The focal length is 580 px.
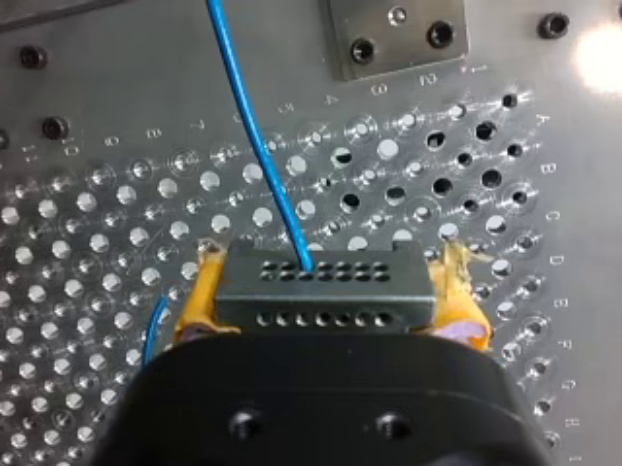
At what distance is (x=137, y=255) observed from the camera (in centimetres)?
27.9

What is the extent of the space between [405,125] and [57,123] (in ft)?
0.50

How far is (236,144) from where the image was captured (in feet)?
0.84

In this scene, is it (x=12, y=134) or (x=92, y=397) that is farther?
(x=92, y=397)

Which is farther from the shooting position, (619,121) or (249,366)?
(619,121)

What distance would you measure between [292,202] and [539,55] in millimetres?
117

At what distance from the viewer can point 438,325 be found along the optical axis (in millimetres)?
113

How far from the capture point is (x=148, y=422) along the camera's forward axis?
0.07m

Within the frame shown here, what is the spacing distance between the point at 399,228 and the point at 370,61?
7.2 cm

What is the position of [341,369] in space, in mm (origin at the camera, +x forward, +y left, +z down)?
(82, -4, 19)

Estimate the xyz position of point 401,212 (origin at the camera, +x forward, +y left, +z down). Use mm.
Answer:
(254, -40, -9)

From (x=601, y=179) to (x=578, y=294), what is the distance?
2.00 inches

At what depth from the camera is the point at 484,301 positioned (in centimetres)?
25.9

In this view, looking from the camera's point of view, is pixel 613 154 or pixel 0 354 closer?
pixel 613 154

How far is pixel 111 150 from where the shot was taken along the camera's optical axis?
0.27 m

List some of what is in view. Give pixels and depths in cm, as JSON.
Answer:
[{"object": "connector", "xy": [319, 288], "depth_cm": 11.4}]

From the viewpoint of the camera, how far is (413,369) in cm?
8.1

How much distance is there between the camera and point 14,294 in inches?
11.61
